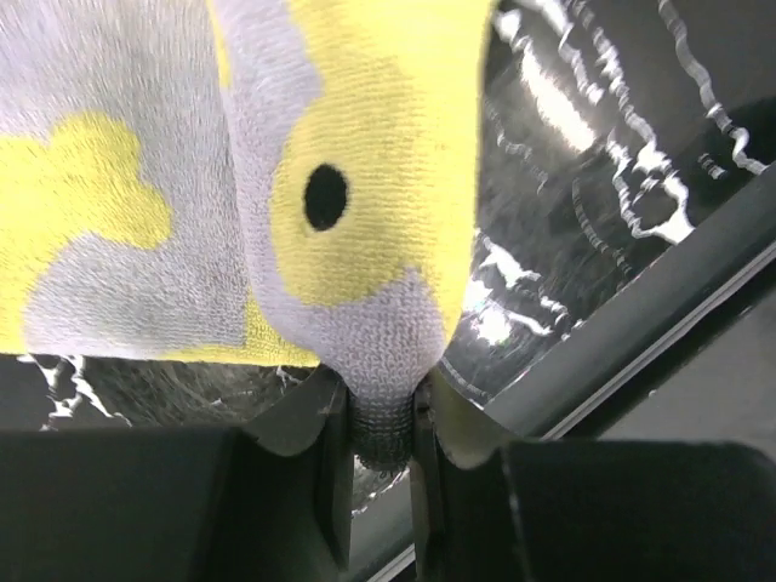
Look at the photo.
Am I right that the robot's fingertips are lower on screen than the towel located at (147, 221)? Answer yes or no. Yes
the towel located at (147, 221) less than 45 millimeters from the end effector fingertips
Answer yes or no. No
